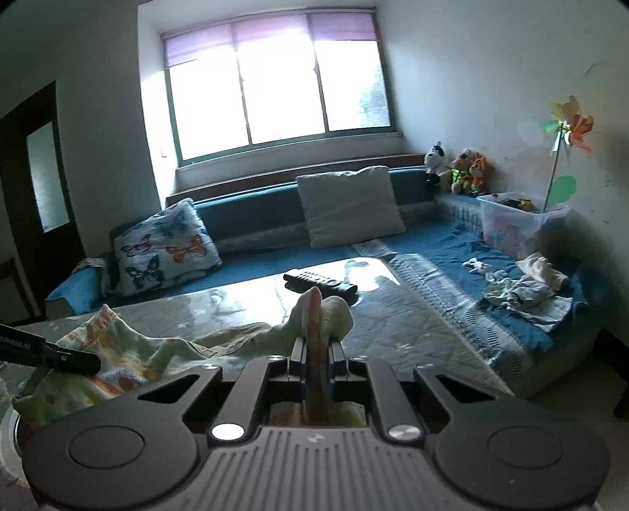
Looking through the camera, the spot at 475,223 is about 1.51 m away.
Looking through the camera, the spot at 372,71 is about 2.48 m away.
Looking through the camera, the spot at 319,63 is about 2.39 m away.
